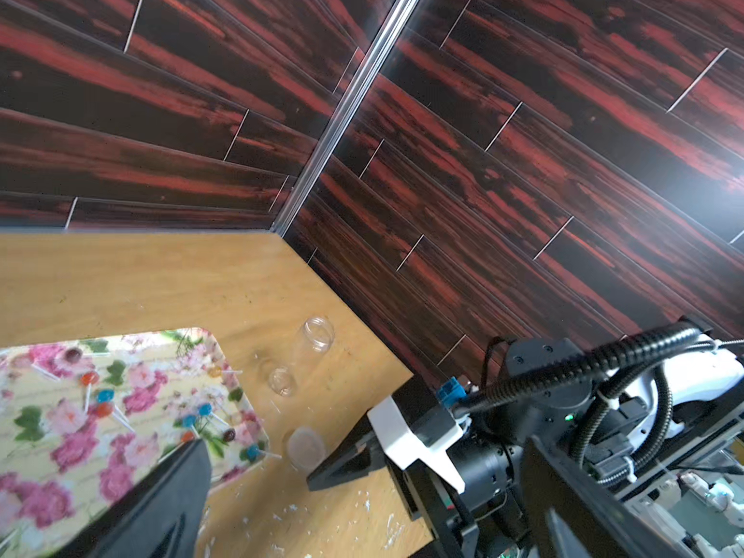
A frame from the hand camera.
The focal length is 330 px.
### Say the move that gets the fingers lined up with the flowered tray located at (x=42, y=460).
left: 280 millimetres; down: 180 millimetres

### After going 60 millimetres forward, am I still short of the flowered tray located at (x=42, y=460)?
yes

